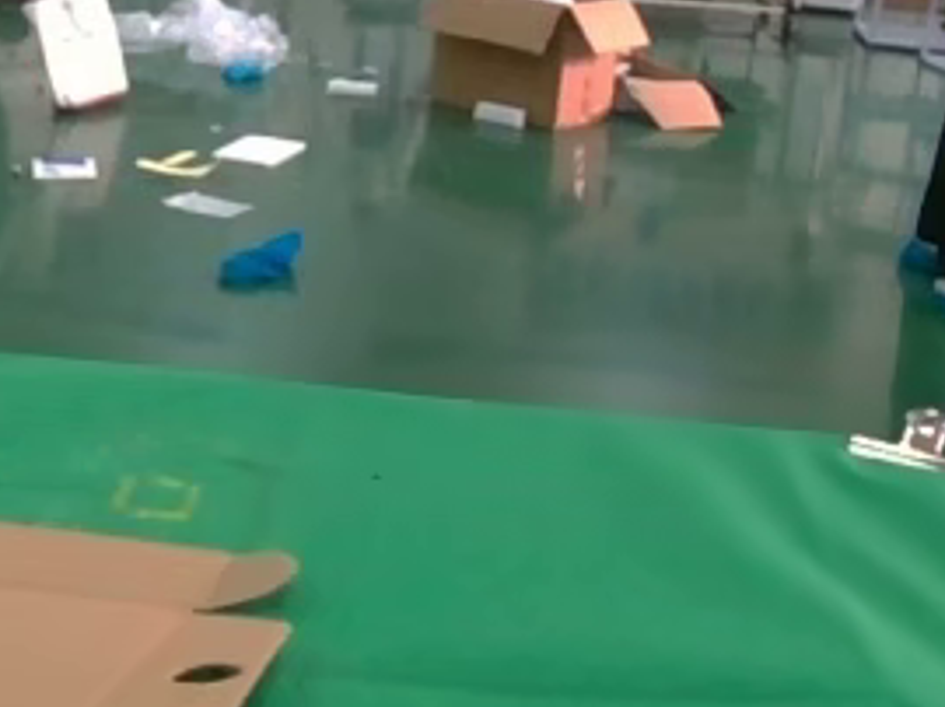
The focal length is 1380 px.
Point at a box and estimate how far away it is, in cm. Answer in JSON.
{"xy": [509, 50], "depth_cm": 437.1}
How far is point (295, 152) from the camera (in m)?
3.930
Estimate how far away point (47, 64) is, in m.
4.179
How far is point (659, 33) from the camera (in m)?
5.993
